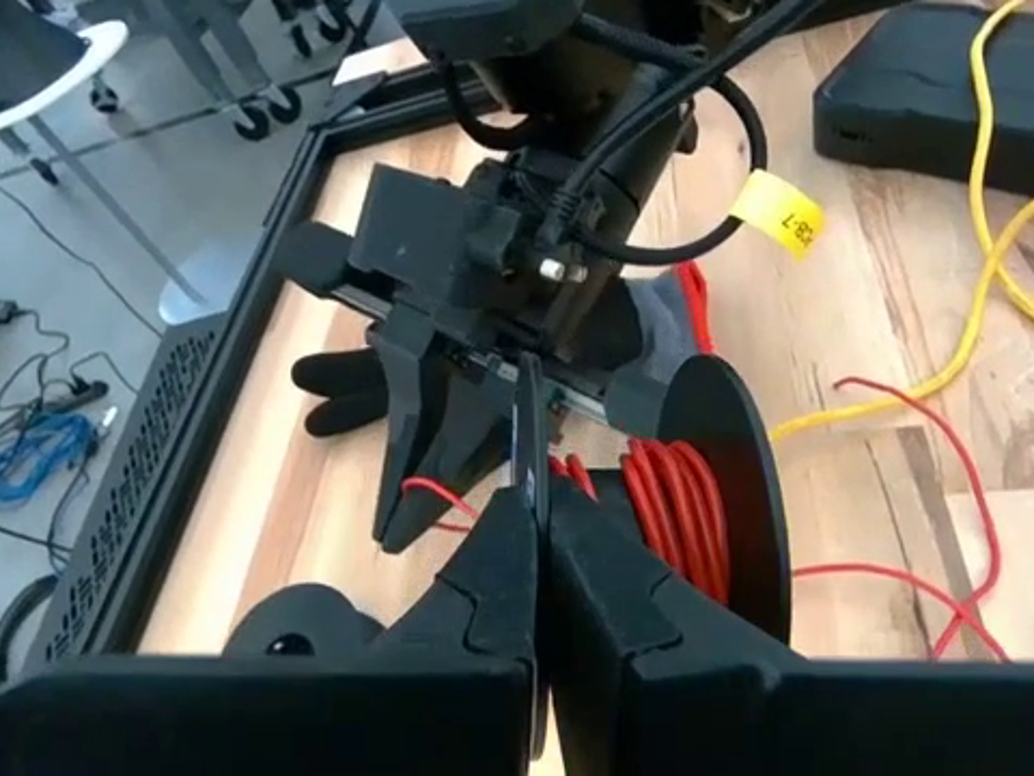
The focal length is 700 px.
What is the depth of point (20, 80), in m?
1.45
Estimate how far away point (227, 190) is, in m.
2.31
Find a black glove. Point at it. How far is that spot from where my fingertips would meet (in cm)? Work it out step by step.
Where the fingertips would meet: pixel (539, 516), depth ≈ 11.0 cm
Black glove: pixel (337, 376), depth ≈ 37.3 cm
Ahead = object depth - fingertip depth = 37.3 - 11.0 = 26.3 cm
Right of the fingertips ≈ -8.4 cm
Down from the fingertips ≈ -2.9 cm
Straight-line distance = √(ahead² + right² + down²) = √(26.3² + (-8.4)² + (-2.9)²) = 27.8 cm
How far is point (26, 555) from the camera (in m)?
1.57
